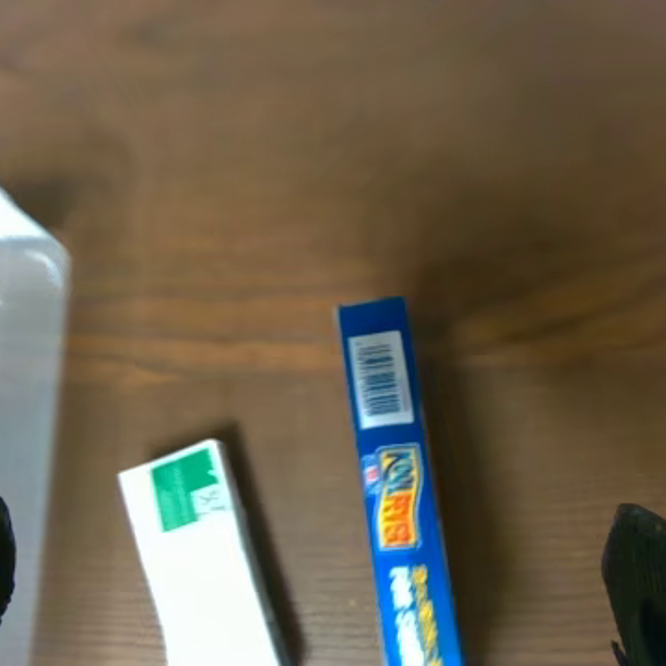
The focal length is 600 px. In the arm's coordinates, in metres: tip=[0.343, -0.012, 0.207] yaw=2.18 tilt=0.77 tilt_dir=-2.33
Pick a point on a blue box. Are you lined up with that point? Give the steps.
Blue box: at (417, 616)
Where the gripper would land if it went straight down: (369, 541)
Offset right in the image ≈ 0.015 m
Offset up in the image ≈ -0.023 m
Image right, in the arm's axes = (cos(yaw), sin(yaw)) = (cos(2.18), sin(2.18)) = (-0.572, 0.820)
Image up, in the arm's axes = (-sin(yaw), cos(yaw)) = (-0.820, -0.572)
Move = offset right × image right + offset up × image up = 0.015 × (-0.572, 0.820) + (-0.023) × (-0.820, -0.572) = (0.010, 0.025) m
Target = tip + move = (0.343, -0.012) + (0.010, 0.025) = (0.353, 0.013) m
Length of the move = √(0.010² + 0.025²) = 0.027 m
Lined up (within 0.02 m)? 0.027 ≥ 0.02, so no
